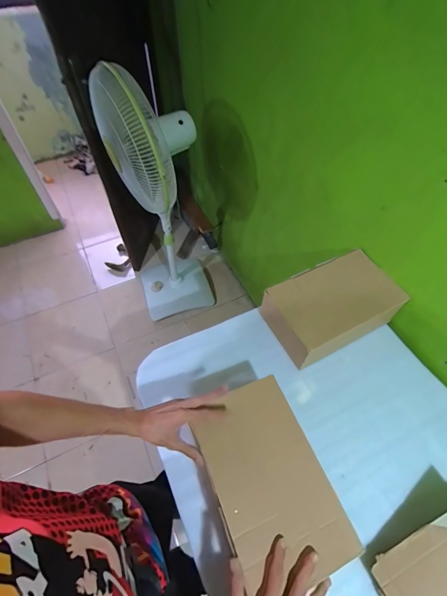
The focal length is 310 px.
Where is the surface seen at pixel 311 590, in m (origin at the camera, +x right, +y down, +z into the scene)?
(0.133, 0.441, 0.463)

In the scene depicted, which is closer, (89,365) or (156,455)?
(156,455)

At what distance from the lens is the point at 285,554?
48.9 centimetres

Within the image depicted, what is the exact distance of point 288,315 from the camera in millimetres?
758

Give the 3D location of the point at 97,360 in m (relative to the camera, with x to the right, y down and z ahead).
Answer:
(-0.698, 0.346, 1.699)

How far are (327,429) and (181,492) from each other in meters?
0.349

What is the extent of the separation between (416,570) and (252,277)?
142.2 centimetres

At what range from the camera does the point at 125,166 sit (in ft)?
3.303

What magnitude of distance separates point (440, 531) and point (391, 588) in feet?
0.420

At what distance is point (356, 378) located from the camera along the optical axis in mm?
760

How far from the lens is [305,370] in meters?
0.787

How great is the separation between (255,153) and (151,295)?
987 mm

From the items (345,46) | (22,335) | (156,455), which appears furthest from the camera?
(22,335)

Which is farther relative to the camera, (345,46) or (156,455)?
(156,455)

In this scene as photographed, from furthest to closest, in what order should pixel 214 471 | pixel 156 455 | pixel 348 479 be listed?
1. pixel 156 455
2. pixel 348 479
3. pixel 214 471

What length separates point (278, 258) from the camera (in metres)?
1.563

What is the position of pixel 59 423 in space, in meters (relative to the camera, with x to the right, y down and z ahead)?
(-0.240, 0.184, 0.448)

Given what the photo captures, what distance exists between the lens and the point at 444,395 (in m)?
0.767

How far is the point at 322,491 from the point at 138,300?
5.135 ft

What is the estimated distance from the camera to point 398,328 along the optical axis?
0.846 m

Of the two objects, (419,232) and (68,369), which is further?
(68,369)

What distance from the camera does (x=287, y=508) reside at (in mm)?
535

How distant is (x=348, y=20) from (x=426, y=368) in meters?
1.029
